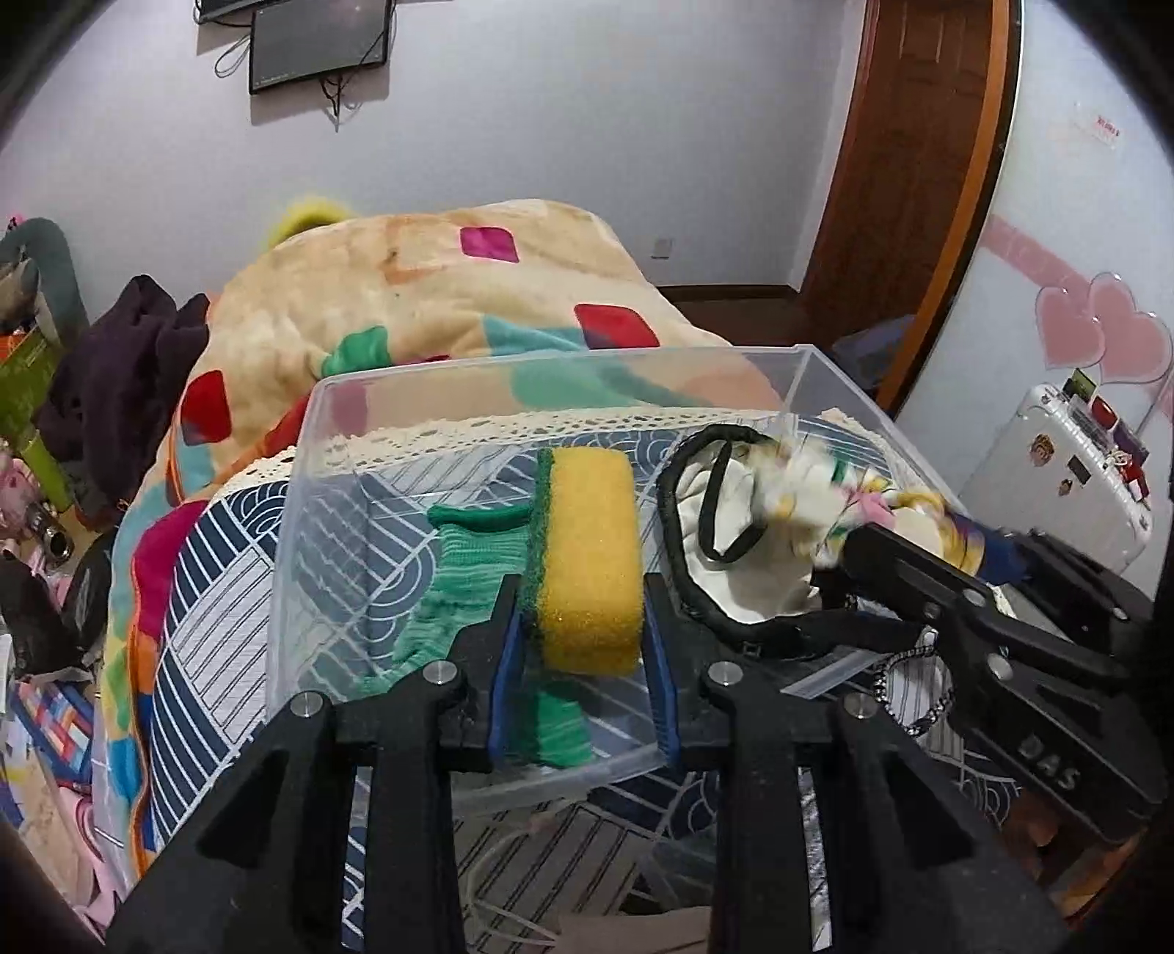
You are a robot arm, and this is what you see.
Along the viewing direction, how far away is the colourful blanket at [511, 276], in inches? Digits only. 20.8
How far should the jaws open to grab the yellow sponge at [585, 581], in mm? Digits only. 28
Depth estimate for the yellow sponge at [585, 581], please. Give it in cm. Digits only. 10.3
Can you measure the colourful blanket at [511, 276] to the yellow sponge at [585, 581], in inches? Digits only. 20.3
